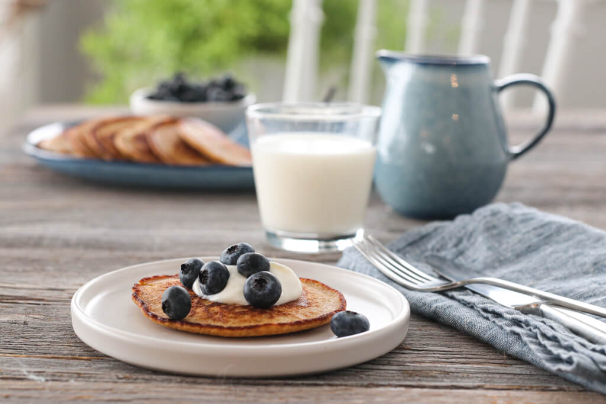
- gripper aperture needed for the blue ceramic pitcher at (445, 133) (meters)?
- Roughly 0.118 meters.
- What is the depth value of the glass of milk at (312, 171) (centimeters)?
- Roughly 70.4 centimeters.
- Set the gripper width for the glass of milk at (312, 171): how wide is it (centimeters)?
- Roughly 7.9 centimeters.
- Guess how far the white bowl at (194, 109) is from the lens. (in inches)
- Roughly 39.7 inches.
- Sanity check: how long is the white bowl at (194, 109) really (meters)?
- Roughly 0.109 meters.
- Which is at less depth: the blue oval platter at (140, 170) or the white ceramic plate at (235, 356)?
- The white ceramic plate.
